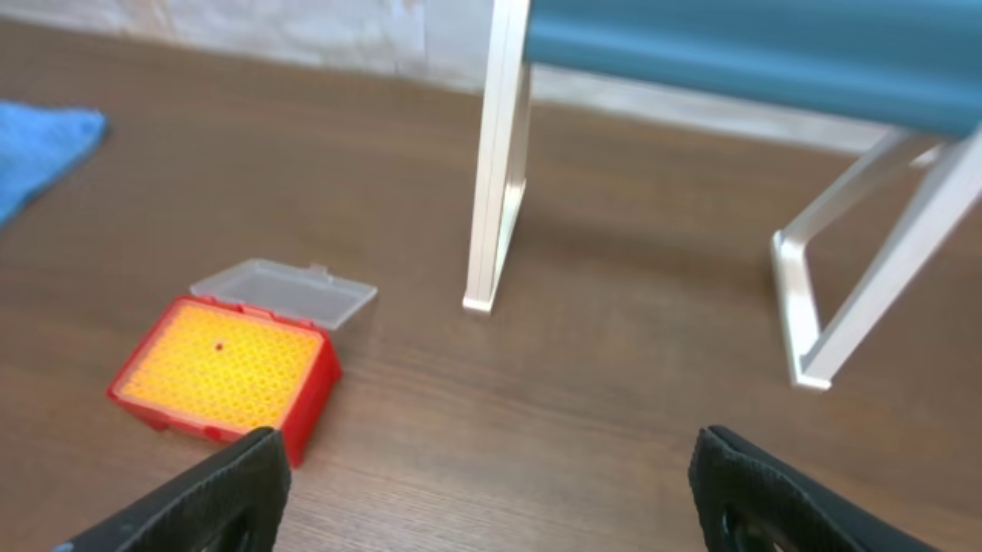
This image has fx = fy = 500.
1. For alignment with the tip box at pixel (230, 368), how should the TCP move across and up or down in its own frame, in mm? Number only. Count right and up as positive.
[-181, -144]
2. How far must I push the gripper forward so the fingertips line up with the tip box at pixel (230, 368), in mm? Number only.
197
